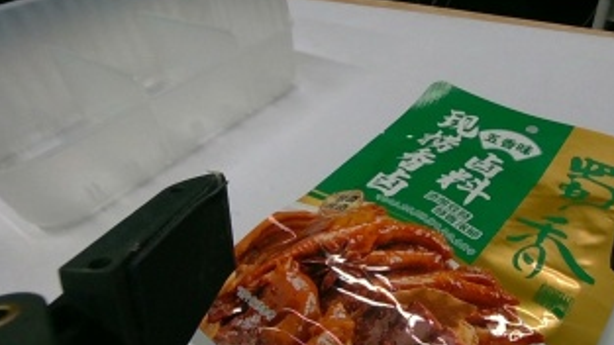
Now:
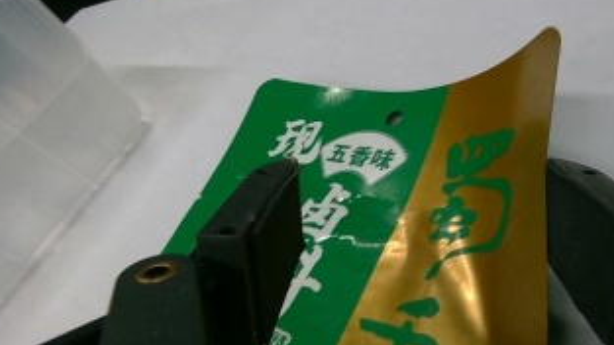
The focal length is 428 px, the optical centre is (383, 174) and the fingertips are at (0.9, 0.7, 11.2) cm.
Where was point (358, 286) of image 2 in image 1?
[514, 203]
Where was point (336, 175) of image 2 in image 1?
[491, 149]
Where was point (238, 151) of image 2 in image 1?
[413, 115]
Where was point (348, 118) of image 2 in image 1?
[498, 120]
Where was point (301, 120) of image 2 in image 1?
[462, 112]
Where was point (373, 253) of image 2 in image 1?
[523, 191]
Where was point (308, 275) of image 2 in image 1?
[482, 190]
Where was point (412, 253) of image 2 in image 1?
[549, 197]
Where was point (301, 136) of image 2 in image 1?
[462, 120]
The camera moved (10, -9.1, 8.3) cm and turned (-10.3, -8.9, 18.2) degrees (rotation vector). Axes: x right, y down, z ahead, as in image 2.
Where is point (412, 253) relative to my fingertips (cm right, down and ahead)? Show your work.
Match in image 1: (549, 197)
Lens distortion: small
Corrected for the turn = (549, 197) rotated by (10.3, 8.9, -18.2) degrees = (620, 50)
Shift in x = 620 − 412 = 208 px
Pixels from centre = 620 − 383 = 237 px
Depth = (focal length × move right − pixels from centre × move ahead) / shift = (428 × 10 − 237 × 8.3) / 208 = (4280 − 1967.1) / 208 = 2312.9 / 208 = 11.1 cm
Right of the camera = (x − centre x) × depth / focal length = (412 − 383) × 11.1 / 428 = 0.8 cm
Down from the camera = (y − centre y) × depth / focal length = (253 − 174) × 11.1 / 428 = 2.0 cm
From the fingertips = (right, down, depth) − fingertips = (0.8, 2.0, 11.1) − (0.9, 0.7, 11.2) = (-0.1, 1.3, -0.1) cm
If I closed now, would that point be between the fingertips? maybe
